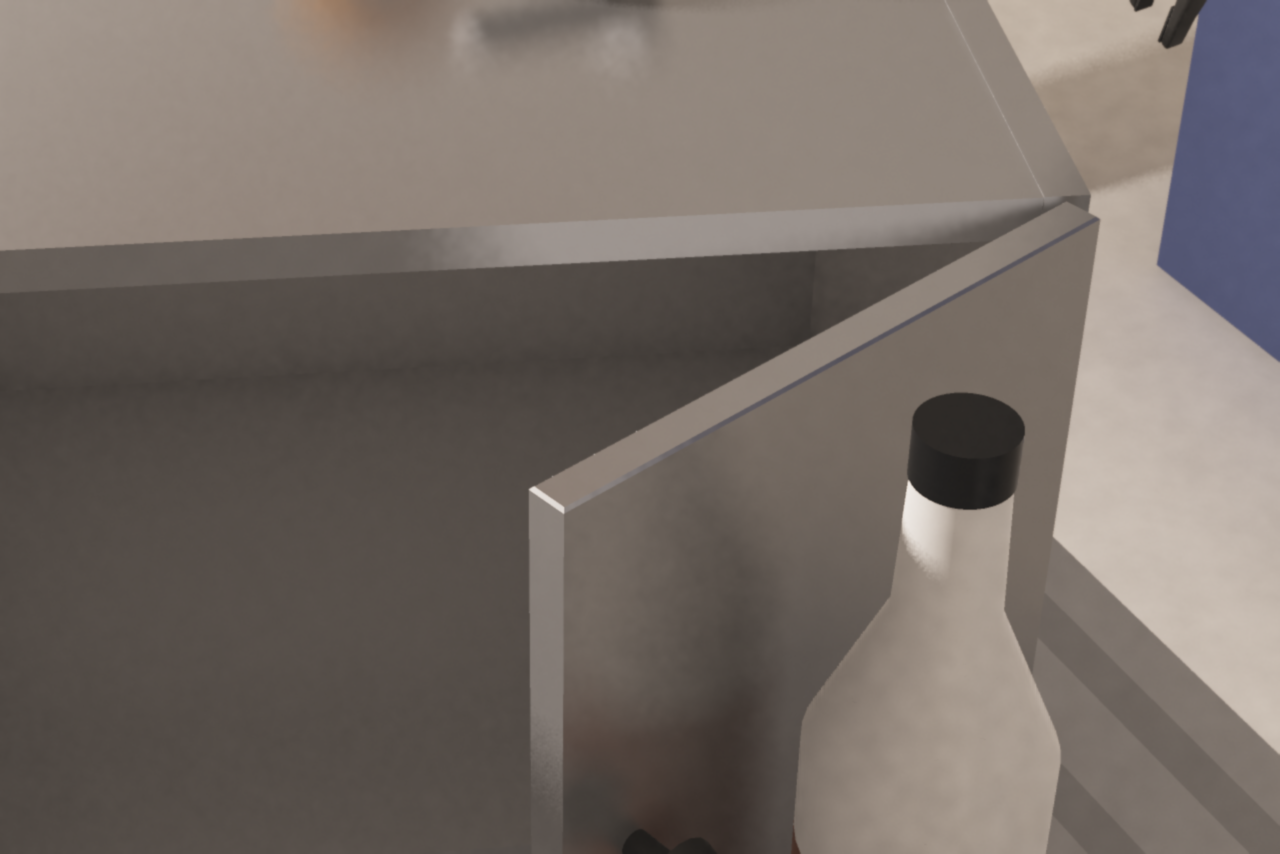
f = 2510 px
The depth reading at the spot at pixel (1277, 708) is 200 centimeters.
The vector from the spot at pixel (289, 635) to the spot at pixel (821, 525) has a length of 34 centimeters.
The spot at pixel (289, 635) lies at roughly 103 centimeters from the camera.
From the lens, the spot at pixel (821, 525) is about 75 centimeters away.
